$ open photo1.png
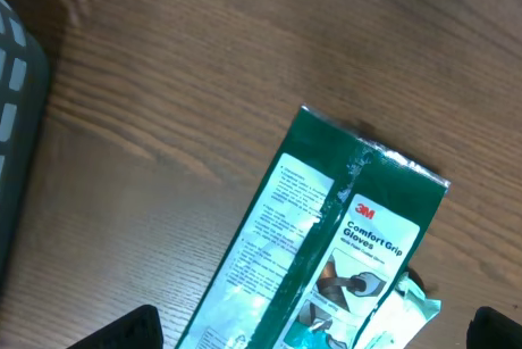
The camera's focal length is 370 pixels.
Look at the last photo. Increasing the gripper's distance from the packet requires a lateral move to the left.
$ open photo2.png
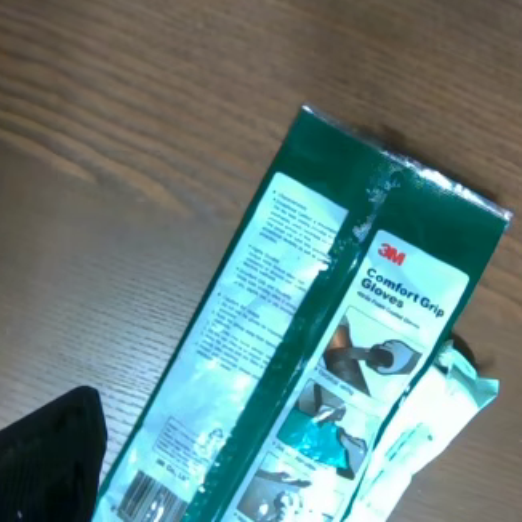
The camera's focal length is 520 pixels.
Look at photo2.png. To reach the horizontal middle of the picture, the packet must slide left.
